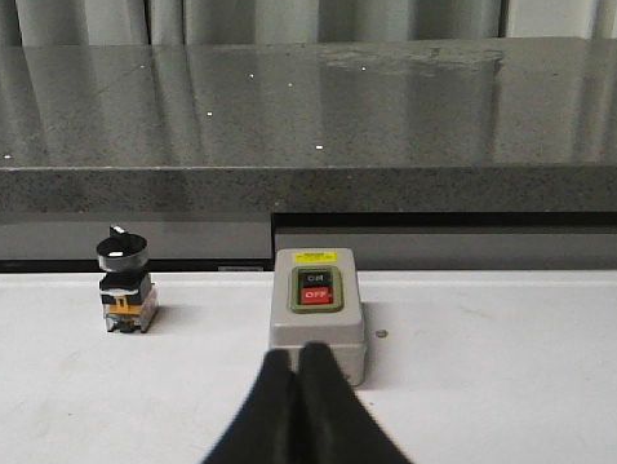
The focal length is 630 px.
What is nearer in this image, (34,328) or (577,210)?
(34,328)

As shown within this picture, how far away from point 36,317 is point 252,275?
0.171 m

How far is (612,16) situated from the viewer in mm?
1031

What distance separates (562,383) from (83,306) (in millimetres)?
347

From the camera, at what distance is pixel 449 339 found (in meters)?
0.451

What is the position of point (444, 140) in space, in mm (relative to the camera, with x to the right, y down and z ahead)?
(118, -79, 553)

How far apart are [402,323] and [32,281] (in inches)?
12.07

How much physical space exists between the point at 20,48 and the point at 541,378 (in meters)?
0.978

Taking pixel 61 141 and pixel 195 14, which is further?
pixel 195 14

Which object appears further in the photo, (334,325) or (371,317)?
(371,317)

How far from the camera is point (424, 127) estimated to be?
1.942 ft

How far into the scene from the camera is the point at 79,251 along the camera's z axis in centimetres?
54.5

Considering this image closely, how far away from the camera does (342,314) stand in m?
0.390

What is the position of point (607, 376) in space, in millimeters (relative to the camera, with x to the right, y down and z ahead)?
(189, 91, 413)

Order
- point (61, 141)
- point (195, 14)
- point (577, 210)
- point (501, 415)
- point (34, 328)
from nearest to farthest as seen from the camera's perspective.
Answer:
point (501, 415)
point (34, 328)
point (577, 210)
point (61, 141)
point (195, 14)

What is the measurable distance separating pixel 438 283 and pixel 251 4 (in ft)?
2.489

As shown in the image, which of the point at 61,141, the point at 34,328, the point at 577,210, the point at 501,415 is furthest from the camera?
the point at 61,141

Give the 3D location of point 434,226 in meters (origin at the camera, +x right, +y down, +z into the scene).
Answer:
(0.105, -0.004, 0.532)

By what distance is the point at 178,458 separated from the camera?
354 millimetres

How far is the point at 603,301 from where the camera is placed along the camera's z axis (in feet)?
1.626

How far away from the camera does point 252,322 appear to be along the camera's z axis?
47.3 cm

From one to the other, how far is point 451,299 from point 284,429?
1.418ft

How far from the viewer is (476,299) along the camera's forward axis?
499 mm
